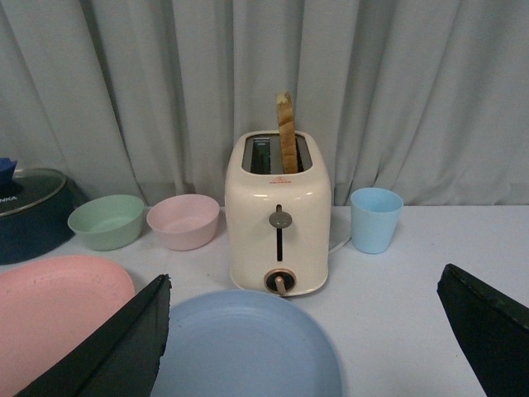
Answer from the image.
is the blue plate at pixel 237,342 left of your jaws? yep
To reach the blue plate at pixel 237,342 in this image, which way should the light blue cup at pixel 369,235 go vertically? down
How should the gripper move laterally to line up with the light blue cup at pixel 369,235: to the right or to the left? right
Which direction, right or left, would a robot push the toaster at pixel 278,211 to get it to the light blue cup at pixel 369,235? right
